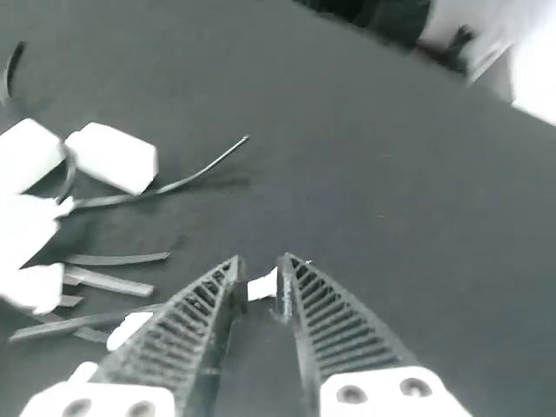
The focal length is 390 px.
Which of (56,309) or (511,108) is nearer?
(56,309)

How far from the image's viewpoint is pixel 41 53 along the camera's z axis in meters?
0.288

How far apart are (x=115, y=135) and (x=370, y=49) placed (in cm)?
26.3

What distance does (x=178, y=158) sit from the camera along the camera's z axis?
277 millimetres

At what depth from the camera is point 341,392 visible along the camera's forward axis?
7.5 cm

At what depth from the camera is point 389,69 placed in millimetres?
380

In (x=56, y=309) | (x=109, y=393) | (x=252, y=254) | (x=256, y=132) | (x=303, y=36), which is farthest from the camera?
(x=303, y=36)

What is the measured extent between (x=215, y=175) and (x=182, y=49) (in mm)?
121

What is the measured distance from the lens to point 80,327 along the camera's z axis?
21.5 centimetres

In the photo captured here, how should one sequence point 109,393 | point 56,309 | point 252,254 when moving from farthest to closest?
point 252,254 → point 56,309 → point 109,393

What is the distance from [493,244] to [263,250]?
0.617 ft

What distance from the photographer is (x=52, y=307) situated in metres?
0.211

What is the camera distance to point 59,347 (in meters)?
0.208

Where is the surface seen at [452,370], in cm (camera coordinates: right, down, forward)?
(11.7, 10.9, 25.8)

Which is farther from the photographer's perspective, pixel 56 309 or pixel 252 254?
pixel 252 254

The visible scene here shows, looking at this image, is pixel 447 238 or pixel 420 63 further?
pixel 420 63

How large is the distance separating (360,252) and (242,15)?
24.0cm

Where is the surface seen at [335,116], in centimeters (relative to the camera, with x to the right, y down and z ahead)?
(5.3, -7.3, 33.4)

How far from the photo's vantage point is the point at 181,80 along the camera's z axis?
309mm

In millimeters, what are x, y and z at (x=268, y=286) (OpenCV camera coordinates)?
(-3, 53, 251)

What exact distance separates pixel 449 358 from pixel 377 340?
0.682 feet

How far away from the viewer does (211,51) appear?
0.332m

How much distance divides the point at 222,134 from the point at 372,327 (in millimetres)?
228
